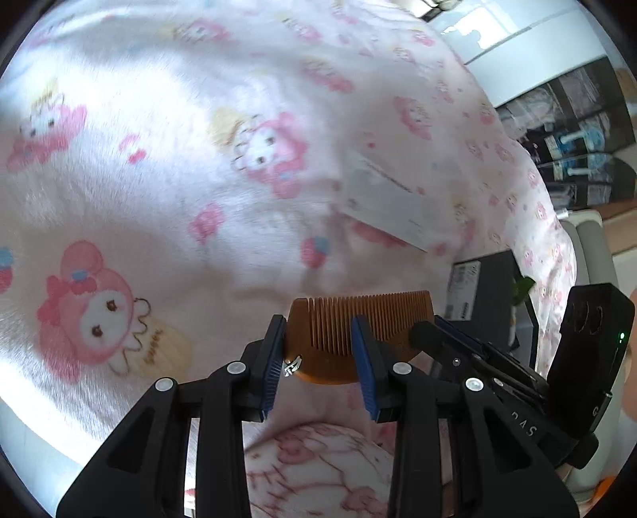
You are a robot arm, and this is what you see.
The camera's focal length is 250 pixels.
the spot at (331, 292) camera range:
22 cm.
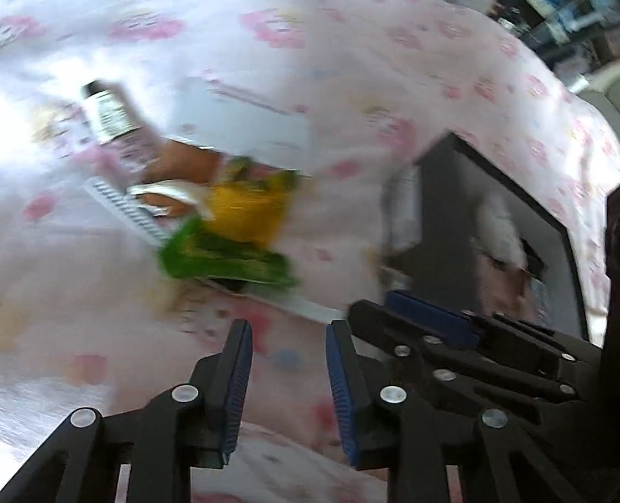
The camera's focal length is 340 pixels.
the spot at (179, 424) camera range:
7 cm.
